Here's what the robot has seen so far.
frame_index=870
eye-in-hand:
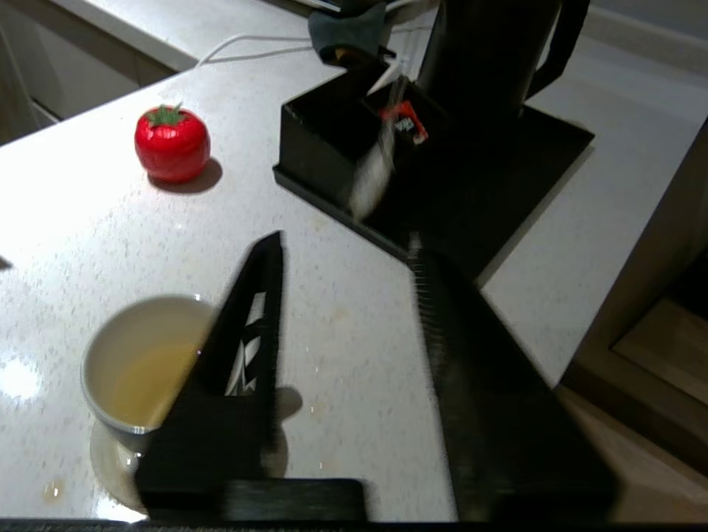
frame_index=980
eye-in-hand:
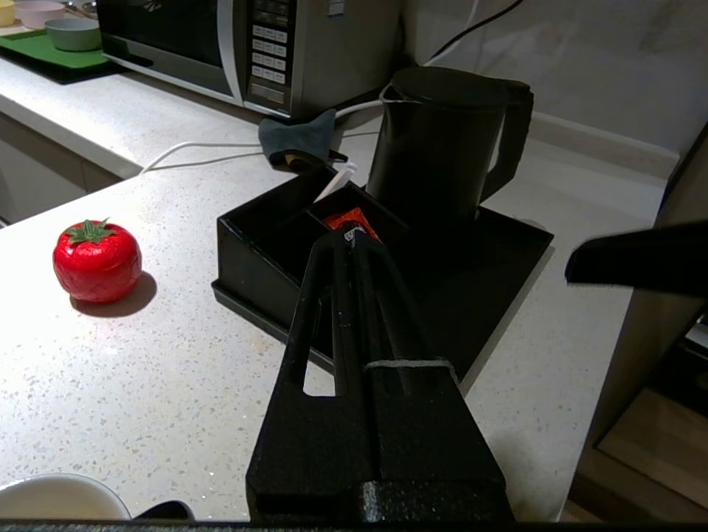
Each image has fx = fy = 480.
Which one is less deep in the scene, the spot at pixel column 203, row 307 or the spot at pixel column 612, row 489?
The spot at pixel column 203, row 307.
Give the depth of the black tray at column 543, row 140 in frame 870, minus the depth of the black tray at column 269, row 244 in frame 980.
21.0 centimeters.
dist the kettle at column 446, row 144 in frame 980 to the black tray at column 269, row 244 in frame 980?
19.2 centimeters.
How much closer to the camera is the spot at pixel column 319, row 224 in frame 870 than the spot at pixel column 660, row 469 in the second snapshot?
77.1 centimeters.
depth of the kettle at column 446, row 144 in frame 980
46.0 centimeters.
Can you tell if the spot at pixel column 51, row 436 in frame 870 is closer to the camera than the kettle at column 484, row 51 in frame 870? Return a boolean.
True
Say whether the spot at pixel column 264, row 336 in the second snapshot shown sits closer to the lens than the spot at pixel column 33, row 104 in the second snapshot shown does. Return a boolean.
True
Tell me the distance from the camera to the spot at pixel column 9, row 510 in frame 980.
20.1 centimeters.
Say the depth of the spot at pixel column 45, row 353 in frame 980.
37.2 centimeters.
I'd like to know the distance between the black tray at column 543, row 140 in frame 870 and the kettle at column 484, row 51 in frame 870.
18.1 centimeters.
